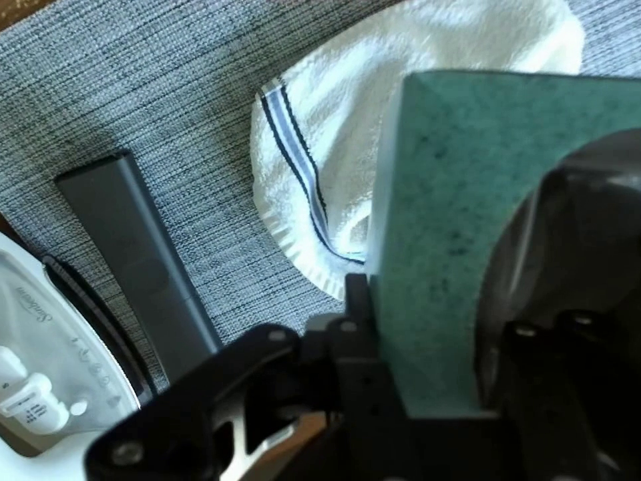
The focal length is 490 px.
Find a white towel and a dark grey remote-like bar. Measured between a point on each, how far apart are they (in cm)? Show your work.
White towel: pixel (319, 107), depth ≈ 31.2 cm
Dark grey remote-like bar: pixel (105, 191), depth ≈ 31.5 cm
Gap in the image plane ≈ 14.7 cm
Depth gap = 31.5 − 31.2 = 0.3 cm
Distance = √(gap in the image plane² + depth gap²) = √(14.7² + 0.3²) = 14.7 cm
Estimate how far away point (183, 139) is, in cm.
33.2
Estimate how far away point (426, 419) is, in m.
0.10
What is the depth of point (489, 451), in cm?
8.4
